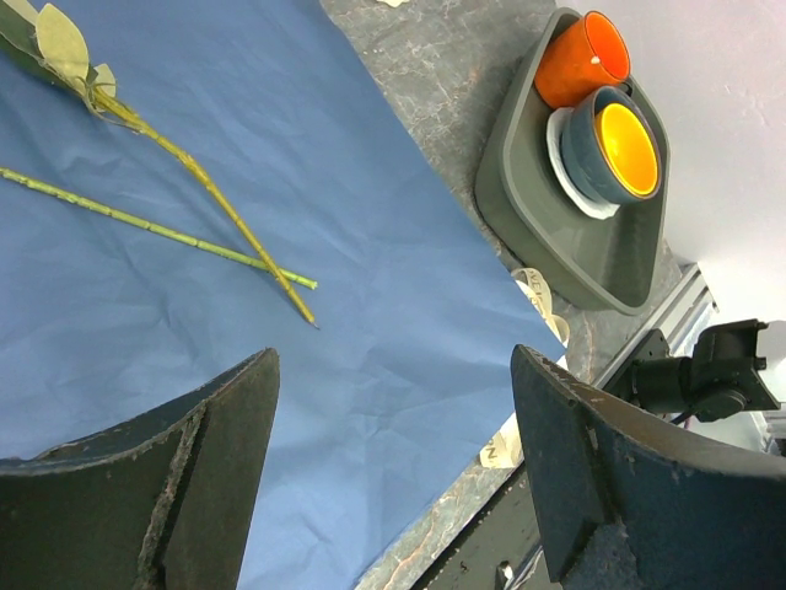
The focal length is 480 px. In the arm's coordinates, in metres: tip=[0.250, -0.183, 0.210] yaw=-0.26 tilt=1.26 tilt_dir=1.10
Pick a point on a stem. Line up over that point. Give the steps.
Stem: pixel (6, 172)
Spot straight below the gripper: (227, 409)
Gap right in the image ≈ -0.135 m
Gap up in the image ≈ 0.119 m
Image right, in the arm's axes = (cos(yaw), sin(yaw)) = (cos(-0.26), sin(-0.26)) = (0.966, -0.257)
Image up, in the arm's axes = (-sin(yaw), cos(yaw)) = (0.257, 0.966)
Move = gap right · image right + gap up · image up = -0.135 · (0.966, -0.257) + 0.119 · (0.257, 0.966) = (-0.100, 0.150) m
Goal = tip + move = (0.250, -0.183) + (-0.100, 0.150) = (0.150, -0.033) m
Length of the move = √((-0.100)² + 0.150²) = 0.180 m
Lined up before moving (within 0.02 m)? 0.180 ≥ 0.02, so no
